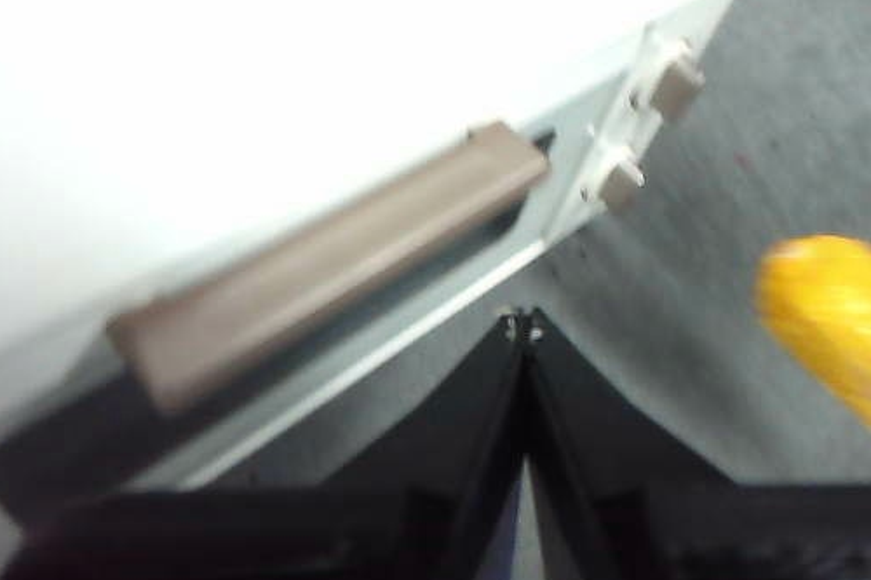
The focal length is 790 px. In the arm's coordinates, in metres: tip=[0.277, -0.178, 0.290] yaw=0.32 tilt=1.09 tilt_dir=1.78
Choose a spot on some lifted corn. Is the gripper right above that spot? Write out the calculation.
Lifted corn: pixel (868, 340)
Where the gripper would land: (454, 527)
Offset right in the picture ~ 0.131 m
Offset up in the picture ~ 0.068 m
Picture right, in the arm's axes = (cos(yaw), sin(yaw)) = (cos(0.32), sin(0.32)) = (0.949, 0.315)
Picture up, in the arm's axes = (-sin(yaw), cos(yaw)) = (-0.315, 0.949)
Move = offset right * picture right + offset up * picture up = 0.131 * (0.949, 0.315) + 0.068 * (-0.315, 0.949) = (0.103, 0.106) m
New position = tip + move = (0.277, -0.178) + (0.103, 0.106) = (0.380, -0.072) m
Distance to move = sqrt(0.103**2 + 0.106**2) = 0.148 m
Lined up (within 0.02 m)? 0.148 >= 0.02, so no
